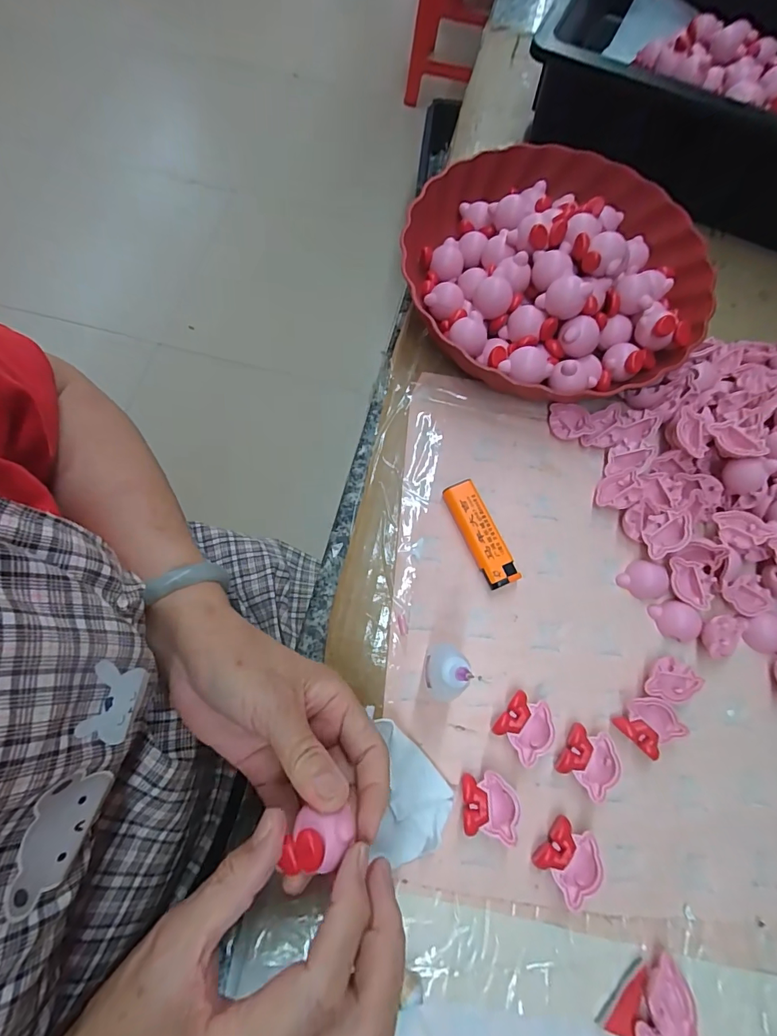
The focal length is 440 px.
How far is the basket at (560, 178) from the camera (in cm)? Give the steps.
Opposite edges: (402, 275), (716, 275)
Actual span ≈ 25.7 cm
Apparent span = 716 - 402 = 314 px
Depth = focal length · actual span / apparent span = 440 · 25.7 / 314 = 36.0 cm
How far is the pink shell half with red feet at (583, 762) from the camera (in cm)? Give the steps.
Opposite edges: (565, 739), (617, 780)
Actual span ≈ 4.2 cm
Apparent span = √((617 - 565)² + (780 - 739)²) = 66 px
Depth = focal length · actual span / apparent span = 440 · 4.2 / 66 = 28.0 cm
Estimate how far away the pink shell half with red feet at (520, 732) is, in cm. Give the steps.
Opposite edges: (507, 704), (549, 750)
Actual span ≈ 3.9 cm
Apparent span = √((549 - 507)² + (750 - 704)²) = 62 px
Depth = focal length · actual span / apparent span = 440 · 3.9 / 62 = 27.7 cm
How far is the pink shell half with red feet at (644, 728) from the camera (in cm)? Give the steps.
Opposite edges: (632, 700), (669, 742)
Actual span ≈ 3.6 cm
Apparent span = √((669 - 632)² + (742 - 700)²) = 56 px
Depth = focal length · actual span / apparent span = 440 · 3.6 / 56 = 28.3 cm
